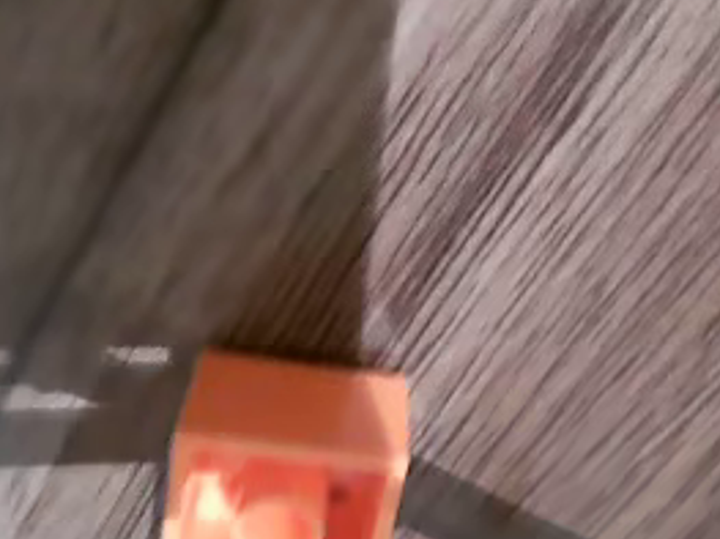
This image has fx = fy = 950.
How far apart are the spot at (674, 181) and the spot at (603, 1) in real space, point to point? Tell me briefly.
Estimated: 1.4 centimeters.
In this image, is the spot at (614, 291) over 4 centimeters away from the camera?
yes
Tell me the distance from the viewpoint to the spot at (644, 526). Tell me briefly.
Maybe 8.2 centimeters.
